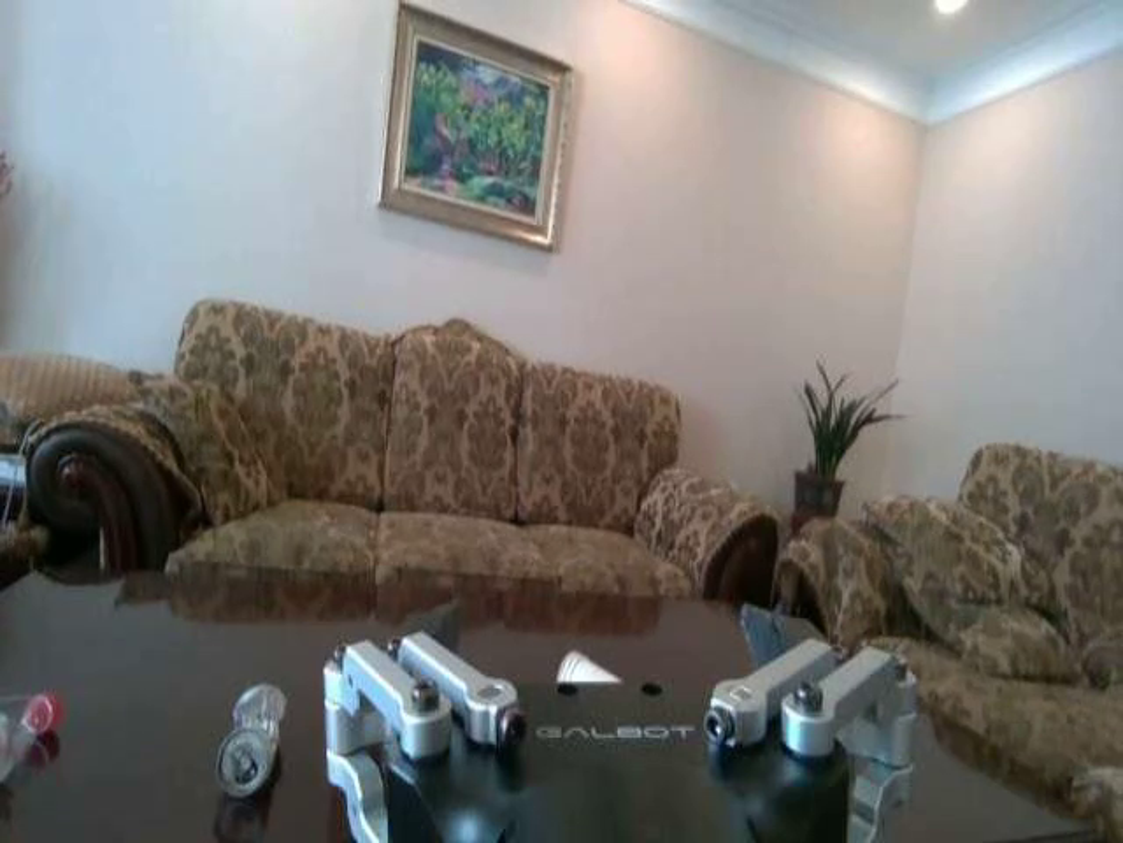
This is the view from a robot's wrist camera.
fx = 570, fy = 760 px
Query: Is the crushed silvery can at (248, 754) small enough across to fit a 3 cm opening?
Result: nope
